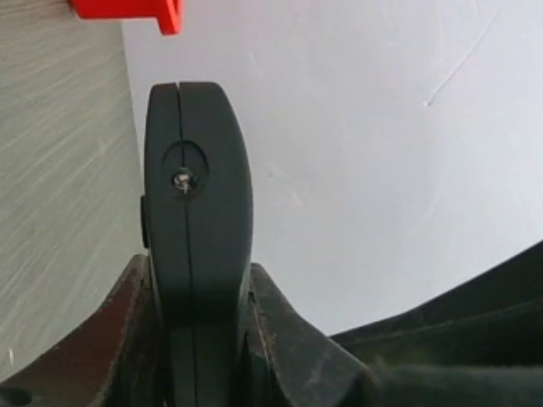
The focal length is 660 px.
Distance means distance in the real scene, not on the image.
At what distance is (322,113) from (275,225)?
0.464 ft

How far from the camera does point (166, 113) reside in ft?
0.297

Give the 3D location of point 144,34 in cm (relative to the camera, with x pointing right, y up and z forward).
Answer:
(-13.6, 18.2, 69.5)

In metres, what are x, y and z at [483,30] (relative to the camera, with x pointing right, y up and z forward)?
(0.216, 0.178, 0.691)

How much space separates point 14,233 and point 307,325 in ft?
0.975

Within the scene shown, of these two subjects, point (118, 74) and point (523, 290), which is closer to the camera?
point (523, 290)

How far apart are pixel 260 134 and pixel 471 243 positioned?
27.2cm

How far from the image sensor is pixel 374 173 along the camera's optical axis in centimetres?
74.5

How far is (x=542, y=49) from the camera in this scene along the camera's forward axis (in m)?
0.696

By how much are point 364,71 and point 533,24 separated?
17.4 centimetres

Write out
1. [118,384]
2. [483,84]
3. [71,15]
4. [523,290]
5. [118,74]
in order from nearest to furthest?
[118,384], [523,290], [71,15], [118,74], [483,84]

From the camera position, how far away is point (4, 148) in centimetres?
35.1

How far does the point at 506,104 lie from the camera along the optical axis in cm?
71.6

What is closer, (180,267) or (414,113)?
(180,267)

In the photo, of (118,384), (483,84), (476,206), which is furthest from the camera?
(476,206)

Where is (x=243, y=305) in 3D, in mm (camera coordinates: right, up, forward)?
(-4, -16, 101)

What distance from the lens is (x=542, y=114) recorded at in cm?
71.9

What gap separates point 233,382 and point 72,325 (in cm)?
37.1

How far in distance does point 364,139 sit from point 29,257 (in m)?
0.442

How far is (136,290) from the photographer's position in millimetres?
113

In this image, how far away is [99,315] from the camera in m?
0.101

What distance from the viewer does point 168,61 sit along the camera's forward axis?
0.707 m

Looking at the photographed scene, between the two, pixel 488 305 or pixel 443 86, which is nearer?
pixel 488 305
